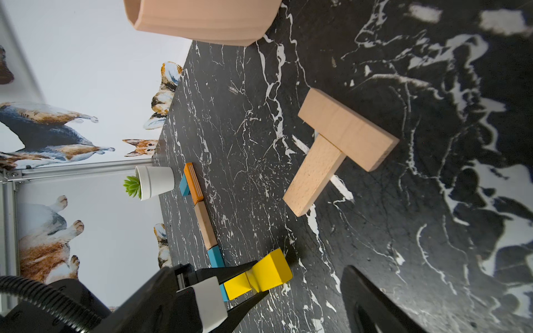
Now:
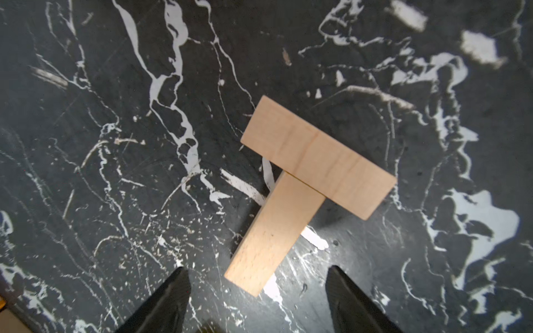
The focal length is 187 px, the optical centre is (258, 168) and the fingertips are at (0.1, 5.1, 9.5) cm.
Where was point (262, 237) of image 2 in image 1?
[303, 175]
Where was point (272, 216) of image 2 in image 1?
[309, 162]
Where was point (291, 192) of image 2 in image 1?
[321, 147]
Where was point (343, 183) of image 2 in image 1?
[353, 142]
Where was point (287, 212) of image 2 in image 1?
[318, 160]
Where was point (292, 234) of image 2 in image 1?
[320, 176]
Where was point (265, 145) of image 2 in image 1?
[310, 117]
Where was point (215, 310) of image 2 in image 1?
[280, 228]
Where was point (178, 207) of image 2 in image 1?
[270, 157]
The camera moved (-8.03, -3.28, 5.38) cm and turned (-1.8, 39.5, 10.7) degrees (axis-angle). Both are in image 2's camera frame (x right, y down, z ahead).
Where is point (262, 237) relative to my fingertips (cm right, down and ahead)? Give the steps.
Match in image 1: (303, 175)
Lens distortion: small
Corrected for the turn = (303, 175) rotated by (1.8, -39.5, -10.7) degrees = (168, 173)
Disparity in x = 168 - 262 = -94 px
Pixels from centre = 168 - 258 = -90 px
Depth = (focal length × move right - pixels from centre × move ahead) / disparity = (187 × (-8.03) - (-90) × 5.38) / (-94) = (-1501.61 - (-484.2)) / (-94) = -1017.41 / (-94) = 10.8 cm
Right of the camera ≈ 0.2 cm
Down from the camera ≈ 3.7 cm
From the fingertips = (right, down, depth) - fingertips = (0.2, 3.7, 10.8) - (0.1, 5.1, 9.5) = (0.1, -1.4, 1.3) cm
Is that point where the fingertips would close? no
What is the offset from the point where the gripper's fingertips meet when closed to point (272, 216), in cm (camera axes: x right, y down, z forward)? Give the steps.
Match in image 1: (309, 162)
Lens distortion: small
Corrected for the turn = (309, 162) rotated by (1.8, -39.5, -10.7) degrees = (172, 158)
Disparity in x = 172 - 272 = -100 px
Pixels from centre = 172 - 258 = -86 px
Depth = (focal length × move right - pixels from centre × move ahead) / disparity = (187 × (-8.03) - (-86) × 5.38) / (-100) = (-1501.61 - (-462.68)) / (-100) = -1038.93 / (-100) = 10.4 cm
Right of the camera ≈ 0.8 cm
Down from the camera ≈ 2.5 cm
From the fingertips = (right, down, depth) - fingertips = (0.8, 2.5, 10.4) - (0.1, 5.1, 9.5) = (0.7, -2.6, 0.9) cm
Is that point where the fingertips would close? no
